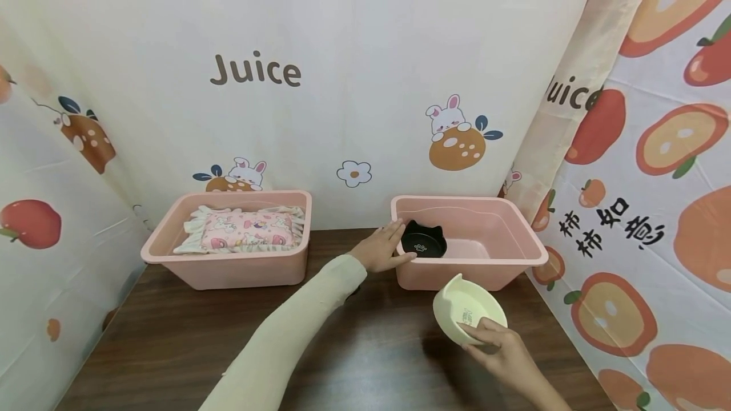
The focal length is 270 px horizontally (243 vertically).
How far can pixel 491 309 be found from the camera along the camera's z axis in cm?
48.5

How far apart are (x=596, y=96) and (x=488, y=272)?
1.375 feet

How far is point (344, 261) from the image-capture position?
428mm

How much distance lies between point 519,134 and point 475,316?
45.6 centimetres

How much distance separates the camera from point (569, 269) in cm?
56.6

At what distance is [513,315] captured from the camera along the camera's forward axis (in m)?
0.623

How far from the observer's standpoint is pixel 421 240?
739mm

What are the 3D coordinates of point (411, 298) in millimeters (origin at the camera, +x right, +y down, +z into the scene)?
(110, 247, 638)

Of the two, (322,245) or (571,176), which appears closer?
(571,176)

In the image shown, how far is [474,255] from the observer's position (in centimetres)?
75.9

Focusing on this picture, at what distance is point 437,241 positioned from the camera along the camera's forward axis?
70.9 cm

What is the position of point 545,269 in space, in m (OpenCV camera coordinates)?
(0.433, 0.169, 0.638)

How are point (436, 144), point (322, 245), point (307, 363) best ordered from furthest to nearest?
point (322, 245), point (436, 144), point (307, 363)

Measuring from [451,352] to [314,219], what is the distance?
0.483 meters

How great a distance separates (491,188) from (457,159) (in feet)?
0.526

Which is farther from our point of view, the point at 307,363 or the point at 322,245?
the point at 322,245

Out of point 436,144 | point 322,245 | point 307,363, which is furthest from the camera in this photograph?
point 322,245

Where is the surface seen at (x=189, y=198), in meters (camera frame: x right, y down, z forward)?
(-0.421, -0.019, 0.635)

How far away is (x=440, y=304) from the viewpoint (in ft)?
1.510

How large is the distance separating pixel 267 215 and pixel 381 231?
279 millimetres

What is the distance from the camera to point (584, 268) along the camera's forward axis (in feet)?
1.724

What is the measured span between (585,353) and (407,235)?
464 millimetres
